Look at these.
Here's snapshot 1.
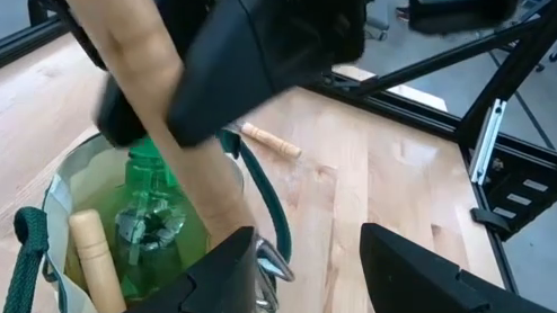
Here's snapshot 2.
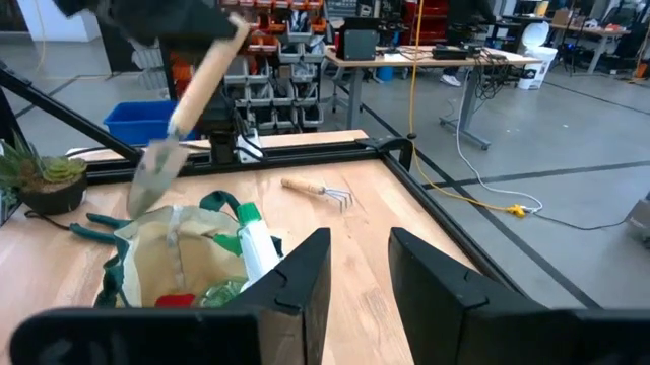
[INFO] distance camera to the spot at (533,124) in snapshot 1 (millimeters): 3144
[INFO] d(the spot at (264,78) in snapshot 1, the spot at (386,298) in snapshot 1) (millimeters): 67
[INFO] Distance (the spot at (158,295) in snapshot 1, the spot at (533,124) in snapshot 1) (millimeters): 3795
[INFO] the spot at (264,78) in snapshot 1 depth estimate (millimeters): 107
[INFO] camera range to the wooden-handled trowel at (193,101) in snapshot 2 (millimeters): 243
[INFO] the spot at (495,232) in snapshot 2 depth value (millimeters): 1958
